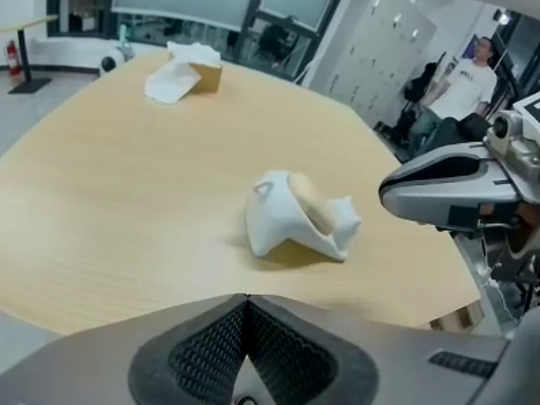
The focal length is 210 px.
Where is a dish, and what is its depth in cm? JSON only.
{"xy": [276, 221], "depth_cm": 20.6}
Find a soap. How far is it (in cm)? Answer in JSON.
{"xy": [317, 198], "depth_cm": 21.3}
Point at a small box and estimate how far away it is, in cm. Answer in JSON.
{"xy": [209, 81], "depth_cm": 49.1}
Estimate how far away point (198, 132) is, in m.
0.367
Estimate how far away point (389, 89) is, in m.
2.013
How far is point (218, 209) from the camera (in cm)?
26.3
